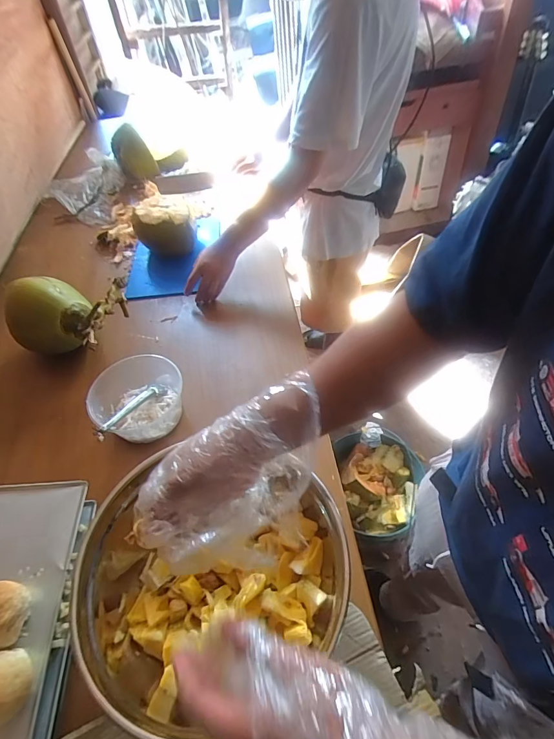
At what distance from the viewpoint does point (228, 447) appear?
1.221 ft

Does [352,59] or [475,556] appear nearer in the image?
[475,556]

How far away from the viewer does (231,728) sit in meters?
0.252

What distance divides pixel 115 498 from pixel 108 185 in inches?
50.94

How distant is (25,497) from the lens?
60.3 centimetres

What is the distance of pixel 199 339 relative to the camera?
0.880 meters

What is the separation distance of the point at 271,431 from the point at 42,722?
1.546ft

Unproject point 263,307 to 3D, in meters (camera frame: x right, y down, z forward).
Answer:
(-0.035, -0.157, 0.963)

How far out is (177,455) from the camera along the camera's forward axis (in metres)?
0.392

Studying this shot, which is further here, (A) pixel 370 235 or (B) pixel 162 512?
(A) pixel 370 235

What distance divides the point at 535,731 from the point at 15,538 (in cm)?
64.9

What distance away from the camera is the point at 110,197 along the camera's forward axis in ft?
4.406

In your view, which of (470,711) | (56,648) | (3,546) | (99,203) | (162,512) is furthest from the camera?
(99,203)

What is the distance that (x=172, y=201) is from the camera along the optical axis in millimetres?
1050

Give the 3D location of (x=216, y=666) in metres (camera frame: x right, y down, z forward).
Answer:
(-0.045, 0.221, 0.284)

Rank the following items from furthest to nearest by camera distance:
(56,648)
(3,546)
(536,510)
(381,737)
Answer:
(3,546) > (56,648) > (536,510) > (381,737)

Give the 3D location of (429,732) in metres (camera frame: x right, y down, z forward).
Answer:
(0.094, 0.223, 0.235)

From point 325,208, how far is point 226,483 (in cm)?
81.2

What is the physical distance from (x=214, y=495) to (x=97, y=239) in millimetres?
1057

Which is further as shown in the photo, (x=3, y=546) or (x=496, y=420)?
(x=3, y=546)

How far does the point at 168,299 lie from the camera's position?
995mm

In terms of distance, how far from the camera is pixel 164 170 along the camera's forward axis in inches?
56.06

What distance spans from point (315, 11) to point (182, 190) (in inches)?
21.04
